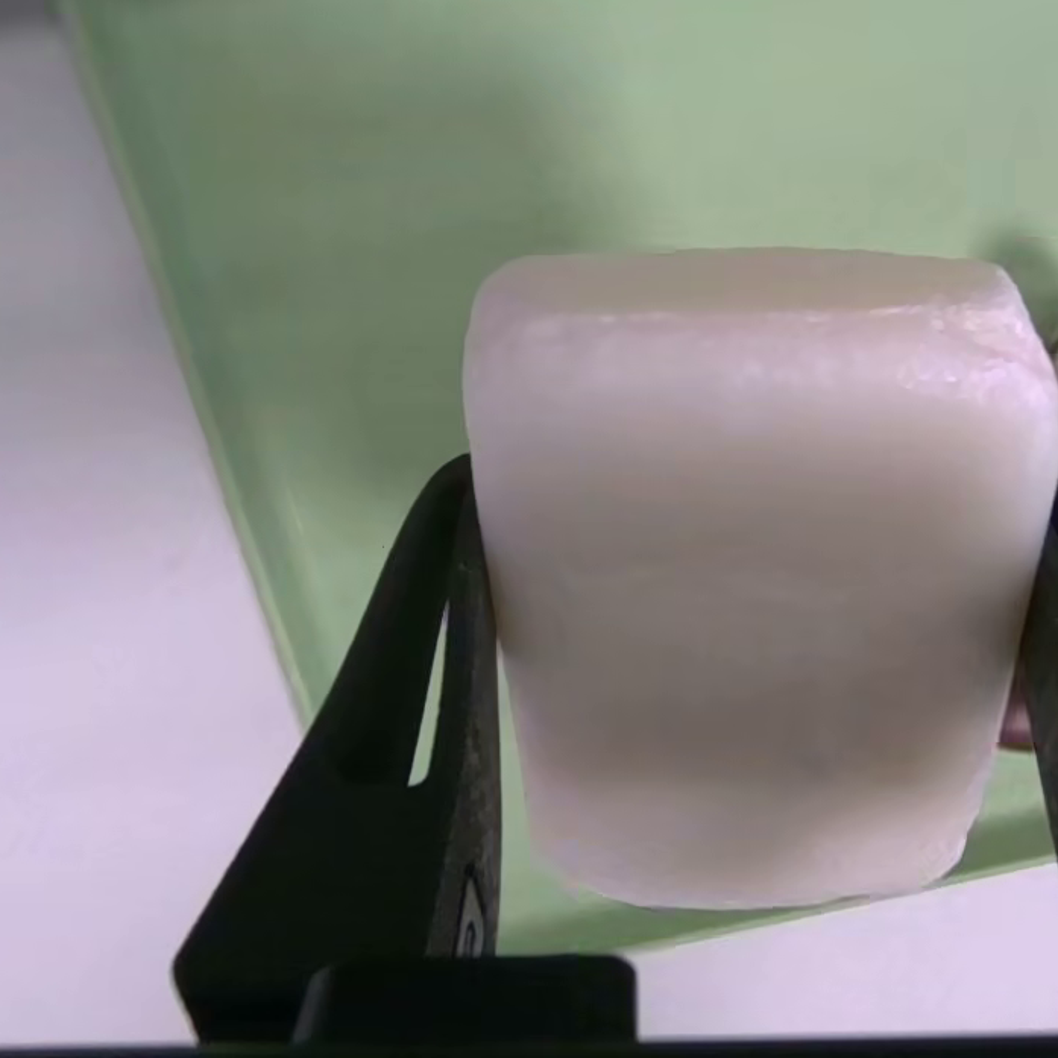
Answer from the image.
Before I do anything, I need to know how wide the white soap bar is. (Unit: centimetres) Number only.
6.3

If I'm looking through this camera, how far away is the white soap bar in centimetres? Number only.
11.1

